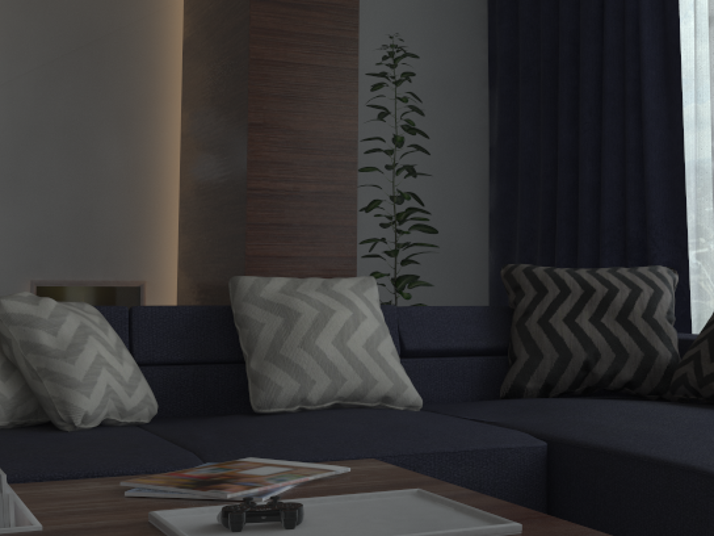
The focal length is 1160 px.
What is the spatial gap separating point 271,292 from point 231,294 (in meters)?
0.12

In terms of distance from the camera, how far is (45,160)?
5324 millimetres

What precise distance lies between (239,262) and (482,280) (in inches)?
73.3

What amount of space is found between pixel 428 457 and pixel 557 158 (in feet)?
10.1

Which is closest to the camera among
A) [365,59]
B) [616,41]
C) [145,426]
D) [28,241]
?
[145,426]

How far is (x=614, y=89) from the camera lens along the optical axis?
4.97 meters

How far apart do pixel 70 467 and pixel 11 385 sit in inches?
22.9

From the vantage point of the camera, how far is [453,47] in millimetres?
5979

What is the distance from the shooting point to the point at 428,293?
19.4ft

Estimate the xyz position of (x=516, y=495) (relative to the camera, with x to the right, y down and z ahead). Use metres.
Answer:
(0.37, 0.53, 2.73)

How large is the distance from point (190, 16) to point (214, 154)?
2.66ft

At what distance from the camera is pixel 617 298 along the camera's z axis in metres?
3.64

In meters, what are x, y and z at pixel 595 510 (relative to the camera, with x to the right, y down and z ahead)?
(0.54, 0.55, 2.65)

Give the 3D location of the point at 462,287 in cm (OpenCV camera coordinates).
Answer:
(55, 10, 597)

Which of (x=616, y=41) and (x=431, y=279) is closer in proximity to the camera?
(x=616, y=41)

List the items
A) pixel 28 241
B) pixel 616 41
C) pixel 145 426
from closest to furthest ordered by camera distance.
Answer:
pixel 145 426
pixel 616 41
pixel 28 241

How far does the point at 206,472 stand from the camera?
1.95 meters

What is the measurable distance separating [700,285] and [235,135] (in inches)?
76.6

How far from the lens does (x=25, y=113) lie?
530 centimetres

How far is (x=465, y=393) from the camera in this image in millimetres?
3670

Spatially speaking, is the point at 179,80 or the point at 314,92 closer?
the point at 314,92

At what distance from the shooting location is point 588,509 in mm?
2669

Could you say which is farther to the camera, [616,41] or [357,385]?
[616,41]
